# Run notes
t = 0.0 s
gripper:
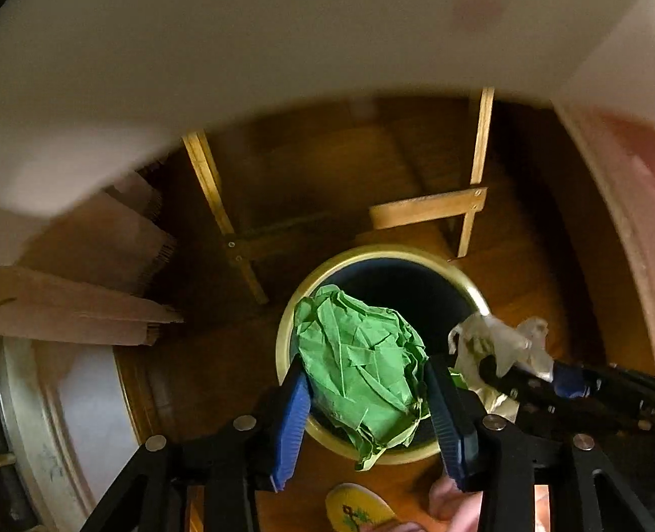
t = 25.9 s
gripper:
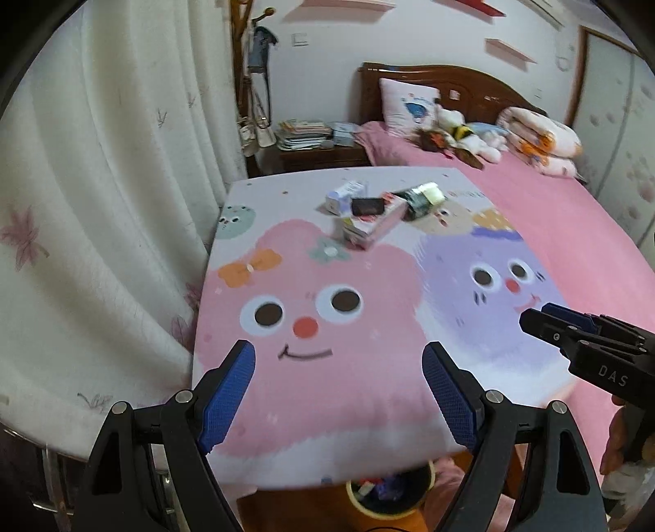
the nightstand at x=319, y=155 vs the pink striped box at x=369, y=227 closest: The pink striped box
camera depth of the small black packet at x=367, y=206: 42.3 cm
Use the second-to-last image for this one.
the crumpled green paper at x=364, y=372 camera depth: 9.9 cm
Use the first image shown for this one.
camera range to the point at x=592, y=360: 45.7 cm
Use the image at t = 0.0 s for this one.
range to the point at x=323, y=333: 10.9 cm
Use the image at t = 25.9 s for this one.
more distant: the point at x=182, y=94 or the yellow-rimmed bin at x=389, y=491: The yellow-rimmed bin at x=389, y=491
